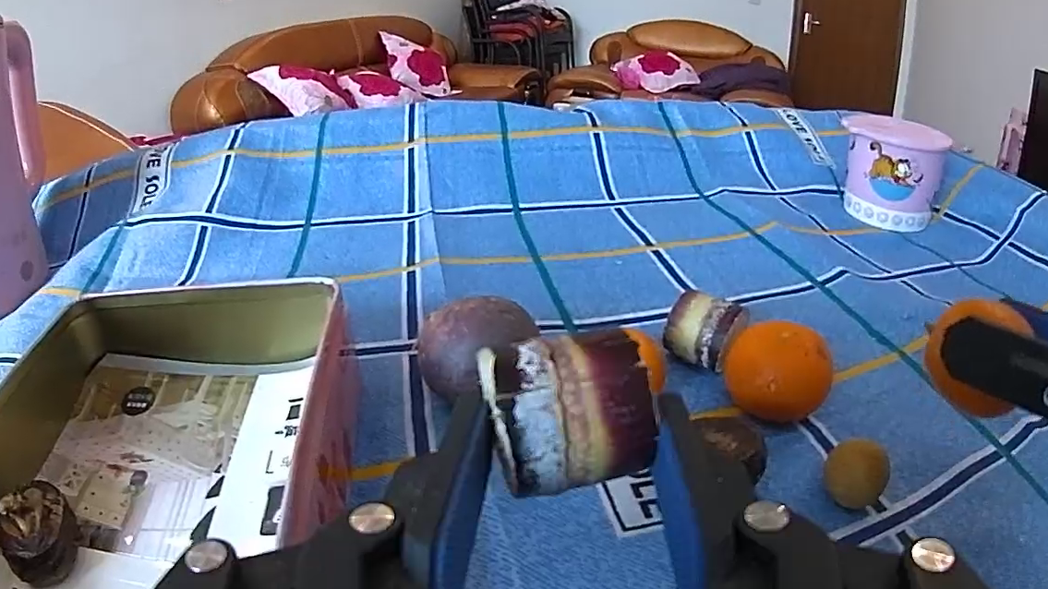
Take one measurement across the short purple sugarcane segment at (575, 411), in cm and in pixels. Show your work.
True span ≈ 3.1 cm
Endpoints: (558, 335), (592, 485)
Apparent span = √((592 - 558)² + (485 - 335)²) = 154 px
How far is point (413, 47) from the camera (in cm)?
298.3
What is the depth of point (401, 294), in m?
0.30
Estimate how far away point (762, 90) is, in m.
3.33
